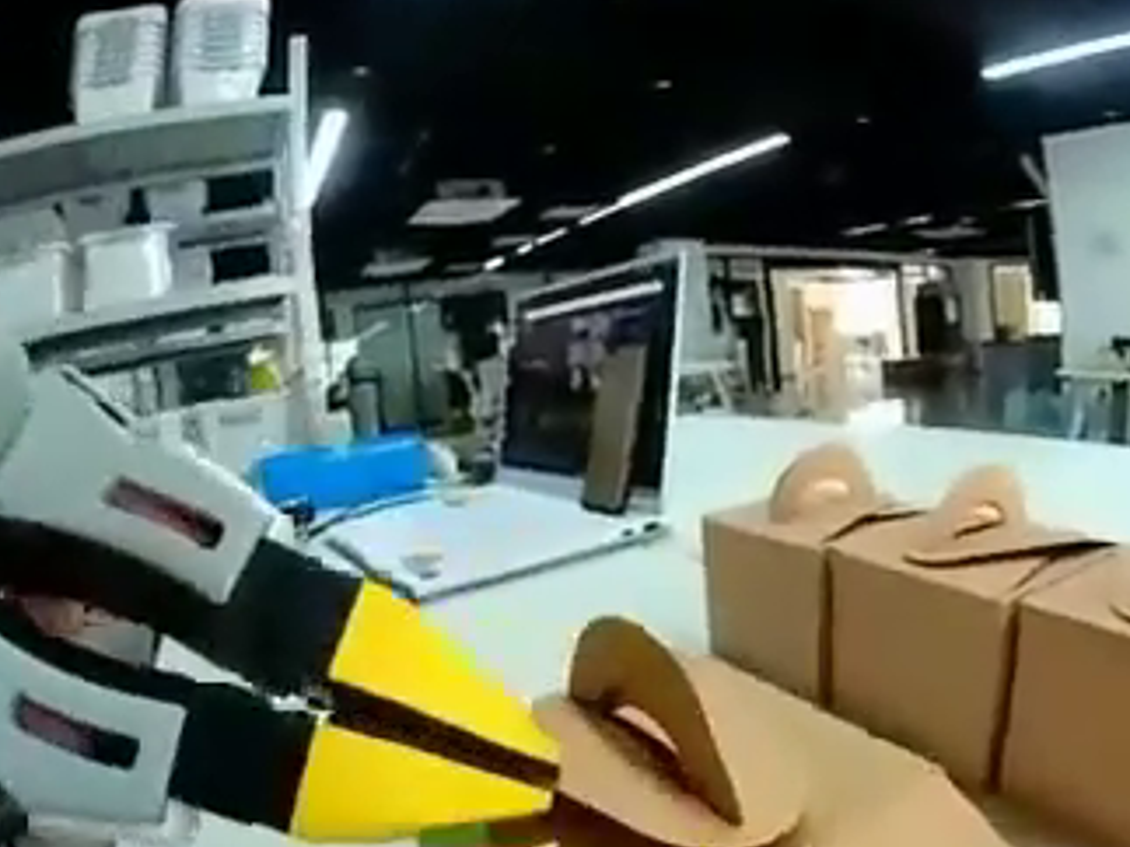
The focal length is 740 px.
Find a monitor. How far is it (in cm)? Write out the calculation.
Location: (568, 323)
Edge pixels: (583, 484), (600, 271)
Apparent size = sqrt((600 - 583)^2 + (484 - 271)^2) = 214 px
Real size: about 23.2 cm
Depth = focal length * real size / apparent size = 740 * 23.2 / 214 = 80.2 cm
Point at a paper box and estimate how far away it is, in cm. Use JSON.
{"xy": [764, 547], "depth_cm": 34.8}
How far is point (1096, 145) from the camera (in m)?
3.845
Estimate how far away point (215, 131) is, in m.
1.830
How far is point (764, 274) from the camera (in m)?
5.148
